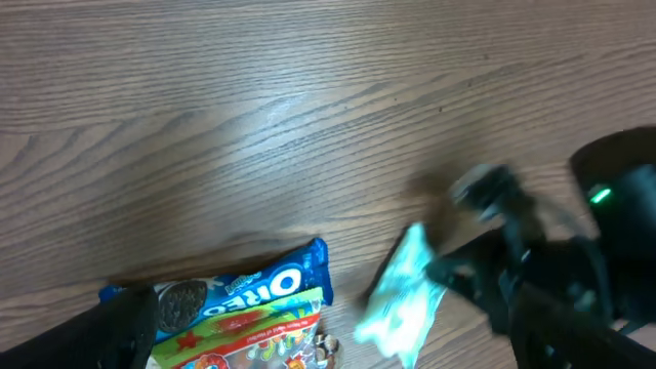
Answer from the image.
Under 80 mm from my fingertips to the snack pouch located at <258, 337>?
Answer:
No.
